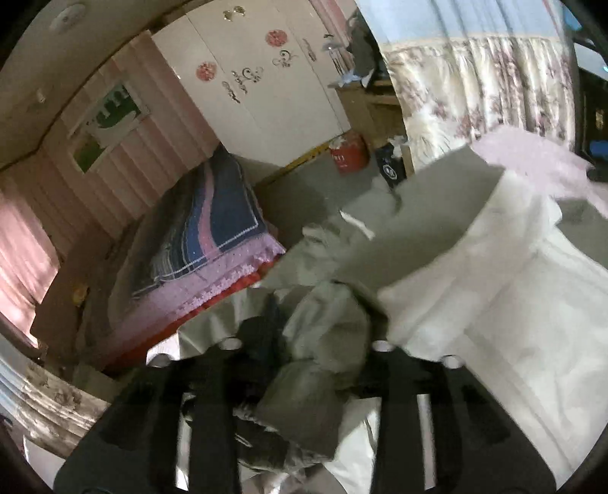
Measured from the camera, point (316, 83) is 79.5 in away.
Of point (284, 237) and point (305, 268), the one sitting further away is point (284, 237).
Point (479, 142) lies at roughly 14.1 in from the camera.
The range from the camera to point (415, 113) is 15.3 in.
